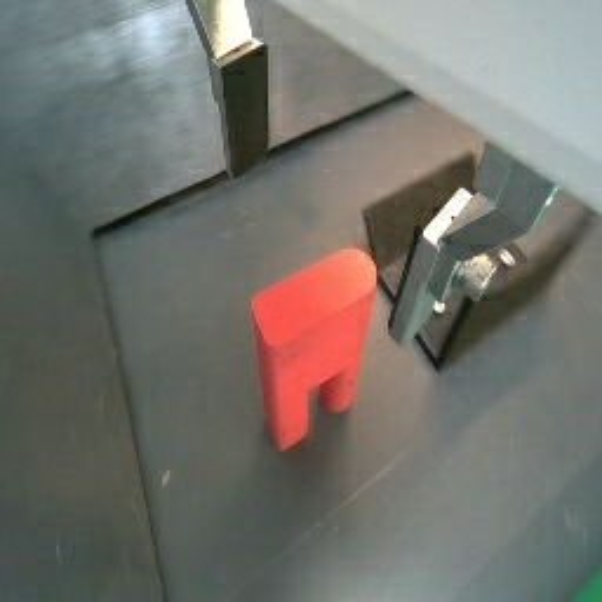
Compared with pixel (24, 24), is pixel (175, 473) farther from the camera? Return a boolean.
False
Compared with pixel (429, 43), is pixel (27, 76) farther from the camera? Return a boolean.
True
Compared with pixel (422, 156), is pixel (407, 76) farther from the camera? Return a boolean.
False
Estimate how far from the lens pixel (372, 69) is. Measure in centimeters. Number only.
40.5
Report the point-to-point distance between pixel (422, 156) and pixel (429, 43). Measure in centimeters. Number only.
34.1
